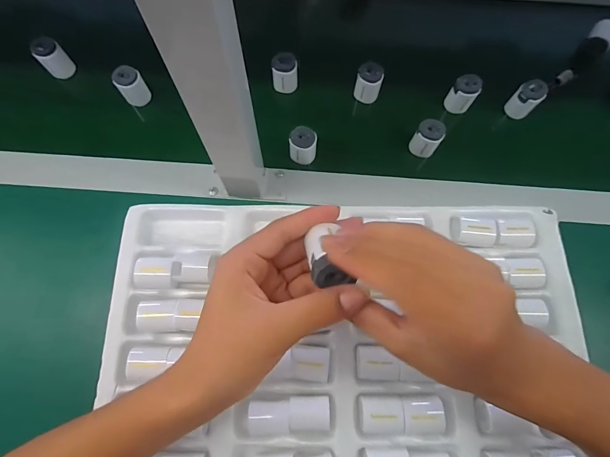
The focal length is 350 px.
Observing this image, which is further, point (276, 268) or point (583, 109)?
point (583, 109)

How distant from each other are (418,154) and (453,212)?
0.293 feet

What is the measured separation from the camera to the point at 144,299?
1.127 ft

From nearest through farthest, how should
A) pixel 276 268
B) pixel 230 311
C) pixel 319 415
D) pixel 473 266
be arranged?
pixel 473 266 → pixel 230 311 → pixel 276 268 → pixel 319 415

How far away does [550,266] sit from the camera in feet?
1.166

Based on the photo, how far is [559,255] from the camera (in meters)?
0.358

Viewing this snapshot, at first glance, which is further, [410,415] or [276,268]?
[410,415]

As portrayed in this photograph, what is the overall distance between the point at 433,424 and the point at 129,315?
0.975ft

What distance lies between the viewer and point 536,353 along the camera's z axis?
8.45 inches

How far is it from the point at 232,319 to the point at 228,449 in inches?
6.48

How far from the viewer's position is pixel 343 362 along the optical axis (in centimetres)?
32.8

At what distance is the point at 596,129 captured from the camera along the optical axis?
1.522ft

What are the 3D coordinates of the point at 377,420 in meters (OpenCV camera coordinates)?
(0.063, 0.167, 0.302)

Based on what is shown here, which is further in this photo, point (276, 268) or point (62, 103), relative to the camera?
point (62, 103)

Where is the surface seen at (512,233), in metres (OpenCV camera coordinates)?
(0.211, 0.005, 0.355)

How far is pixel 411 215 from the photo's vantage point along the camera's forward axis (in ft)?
1.207

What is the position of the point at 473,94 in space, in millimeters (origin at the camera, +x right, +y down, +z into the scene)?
(201, -160, 416)

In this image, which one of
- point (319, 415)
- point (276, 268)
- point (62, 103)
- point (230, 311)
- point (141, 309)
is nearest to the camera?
point (230, 311)

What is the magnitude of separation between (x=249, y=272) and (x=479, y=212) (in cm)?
26.4

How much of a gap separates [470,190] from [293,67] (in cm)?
30.4

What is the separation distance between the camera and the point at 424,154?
1.372 feet

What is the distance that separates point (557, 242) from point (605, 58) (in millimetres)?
284

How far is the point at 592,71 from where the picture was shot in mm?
460
